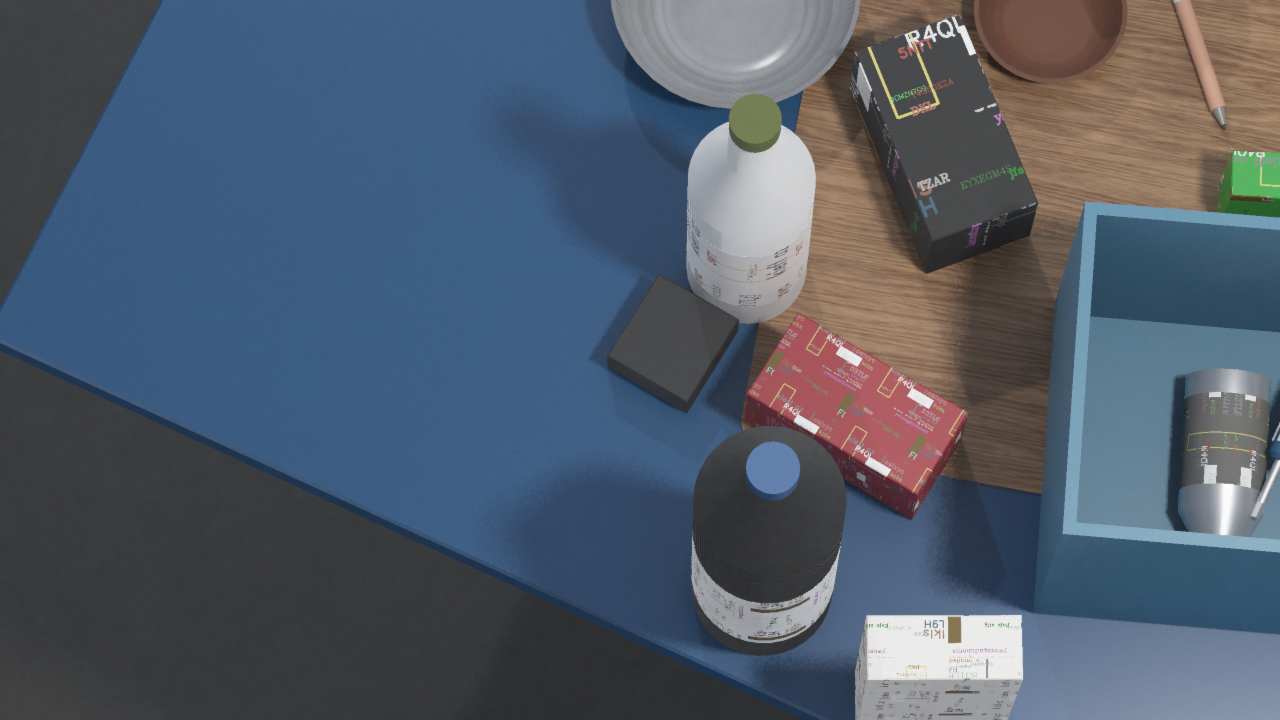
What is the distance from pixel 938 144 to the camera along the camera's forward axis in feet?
9.445

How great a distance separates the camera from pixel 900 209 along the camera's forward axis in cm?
294.0

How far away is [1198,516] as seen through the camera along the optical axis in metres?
2.845

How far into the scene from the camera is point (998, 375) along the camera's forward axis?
9.569ft

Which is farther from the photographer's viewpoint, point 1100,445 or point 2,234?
point 2,234

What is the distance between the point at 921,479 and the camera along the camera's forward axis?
9.282ft

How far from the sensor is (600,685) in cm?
359.5

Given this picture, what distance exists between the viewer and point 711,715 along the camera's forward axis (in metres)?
3.588

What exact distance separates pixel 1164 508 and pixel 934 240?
0.222 m

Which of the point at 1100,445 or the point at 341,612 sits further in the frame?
the point at 341,612

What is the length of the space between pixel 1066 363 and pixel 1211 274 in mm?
118

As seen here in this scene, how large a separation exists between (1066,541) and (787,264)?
267 millimetres

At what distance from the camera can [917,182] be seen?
113.09 inches

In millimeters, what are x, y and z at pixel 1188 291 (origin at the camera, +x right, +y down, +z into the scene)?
(337, -42, 2850)

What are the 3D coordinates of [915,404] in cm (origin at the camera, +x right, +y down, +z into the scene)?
(16.9, 2.7, 284.1)

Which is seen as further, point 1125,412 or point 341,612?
point 341,612

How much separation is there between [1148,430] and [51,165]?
1.142 meters
